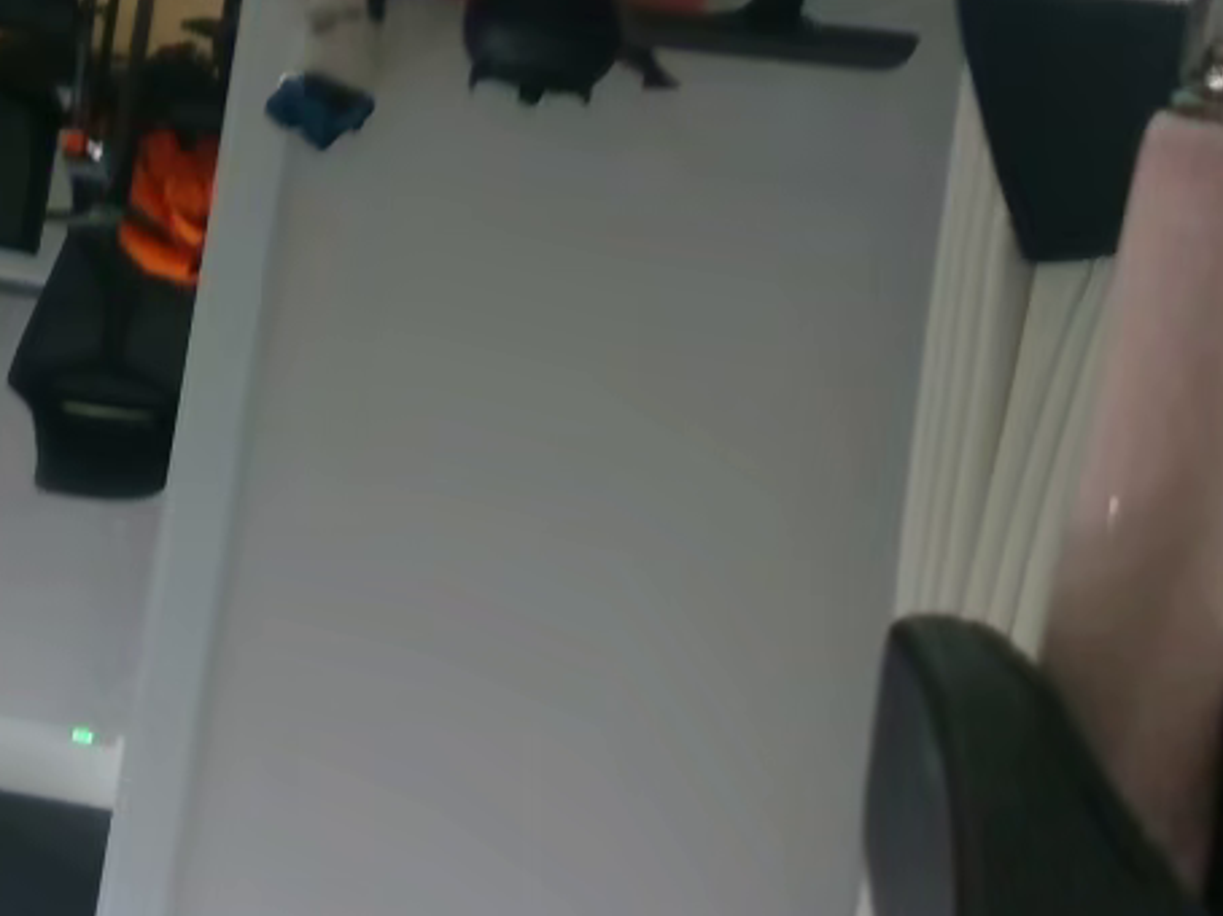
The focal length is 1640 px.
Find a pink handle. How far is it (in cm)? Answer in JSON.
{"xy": [1162, 507], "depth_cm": 10.9}
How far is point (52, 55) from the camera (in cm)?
316.9
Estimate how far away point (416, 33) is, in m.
1.624
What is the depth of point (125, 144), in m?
3.437
